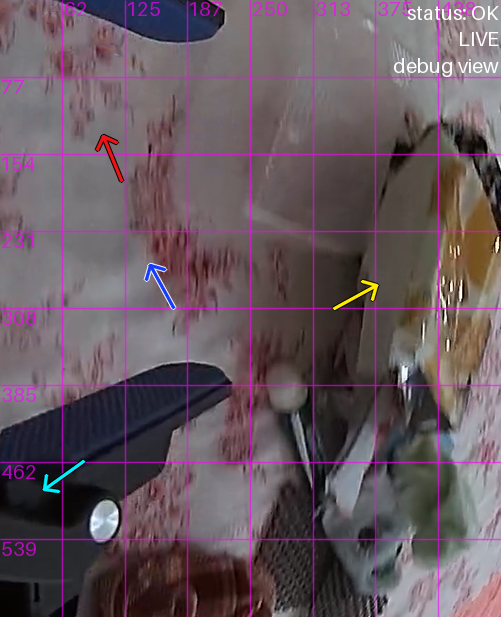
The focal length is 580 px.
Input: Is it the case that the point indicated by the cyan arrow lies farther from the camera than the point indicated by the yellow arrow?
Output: no
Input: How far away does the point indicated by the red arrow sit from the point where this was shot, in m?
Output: 0.165
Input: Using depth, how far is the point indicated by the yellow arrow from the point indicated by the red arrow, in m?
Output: 0.096
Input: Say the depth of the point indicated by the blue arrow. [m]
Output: 0.188
